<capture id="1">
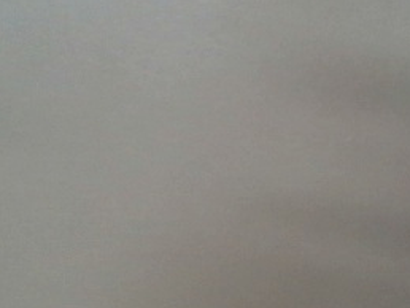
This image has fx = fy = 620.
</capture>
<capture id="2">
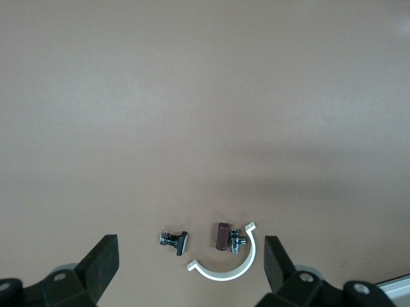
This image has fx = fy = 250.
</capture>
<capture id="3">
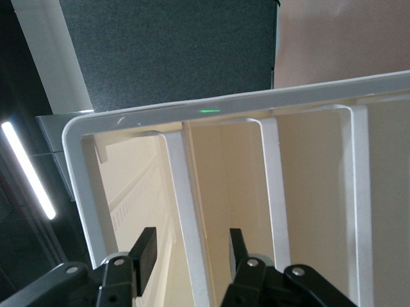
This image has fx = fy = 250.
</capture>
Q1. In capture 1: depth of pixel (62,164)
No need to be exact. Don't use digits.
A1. Forty-eight centimetres

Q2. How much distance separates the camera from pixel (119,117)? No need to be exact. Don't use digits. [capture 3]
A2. Sixteen centimetres

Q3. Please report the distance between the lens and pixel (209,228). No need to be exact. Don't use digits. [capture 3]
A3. Twenty-two centimetres

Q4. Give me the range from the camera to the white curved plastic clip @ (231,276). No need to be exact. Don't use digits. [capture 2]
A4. Sixty-two centimetres

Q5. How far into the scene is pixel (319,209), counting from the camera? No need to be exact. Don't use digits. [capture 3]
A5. Twenty-two centimetres

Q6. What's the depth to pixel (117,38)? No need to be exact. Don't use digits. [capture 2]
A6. Fifty-six centimetres

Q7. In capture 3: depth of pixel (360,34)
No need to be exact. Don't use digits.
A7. Thirty centimetres

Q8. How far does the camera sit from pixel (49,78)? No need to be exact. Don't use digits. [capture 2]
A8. Fifty-six centimetres

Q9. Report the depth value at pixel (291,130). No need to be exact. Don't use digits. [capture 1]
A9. Forty-five centimetres

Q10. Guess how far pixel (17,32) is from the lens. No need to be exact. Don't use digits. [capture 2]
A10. Fifty-five centimetres

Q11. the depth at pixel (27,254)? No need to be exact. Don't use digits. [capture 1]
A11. Fifty centimetres

